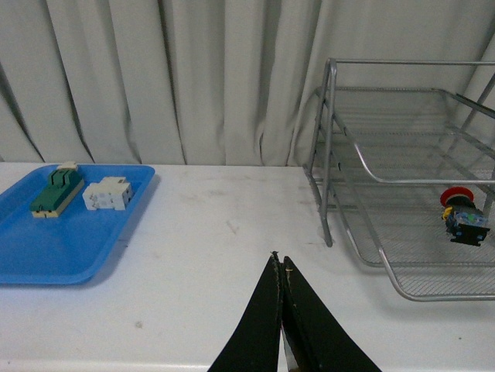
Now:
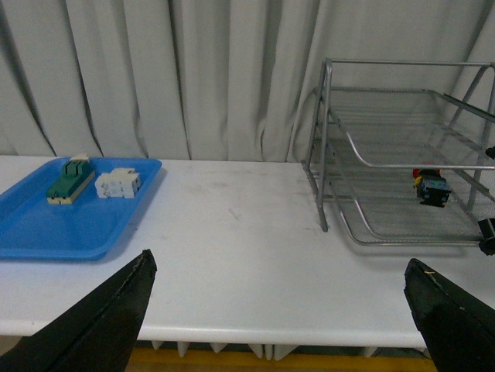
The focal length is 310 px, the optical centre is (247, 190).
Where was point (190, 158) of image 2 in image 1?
[185, 163]
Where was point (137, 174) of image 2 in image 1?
[128, 184]
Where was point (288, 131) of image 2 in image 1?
[288, 134]
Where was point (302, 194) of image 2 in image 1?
[304, 203]
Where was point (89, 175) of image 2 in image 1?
[77, 185]
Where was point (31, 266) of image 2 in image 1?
[11, 292]
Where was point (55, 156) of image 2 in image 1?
[43, 163]
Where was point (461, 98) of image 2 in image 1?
[476, 99]
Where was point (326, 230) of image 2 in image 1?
[330, 245]
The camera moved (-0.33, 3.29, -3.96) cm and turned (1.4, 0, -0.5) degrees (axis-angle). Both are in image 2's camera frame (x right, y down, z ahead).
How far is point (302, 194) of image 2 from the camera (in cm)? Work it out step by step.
Same point in image 1: (304, 203)
Lens distortion: small
Without the rotation = (304, 203) rotated by (-1.4, 0, 0.5) degrees = (304, 211)
Parallax in y = 211 - 194 = 17 px
Pixels from centre = 211 - 190 = 21 px
Depth = (focal length × move down - pixels from centre × move ahead) / parallax = (310 × 3.29 - 21 × (-3.96)) / 17 = (1019.9 - (-83.16)) / 17 = 1103.06 / 17 = 64.9 cm
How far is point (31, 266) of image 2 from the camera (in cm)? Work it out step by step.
Same point in image 1: (11, 292)
Lens distortion: small
Without the rotation = (11, 292) rotated by (-1.4, 0, 0.5) degrees = (8, 298)
Parallax in y = 298 - 266 = 32 px
Pixels from centre = 298 - 190 = 108 px
Depth = (focal length × move down - pixels from centre × move ahead) / parallax = (310 × 3.29 - 108 × (-3.96)) / 32 = (1019.9 - (-427.68)) / 32 = 1447.58 / 32 = 45.2 cm
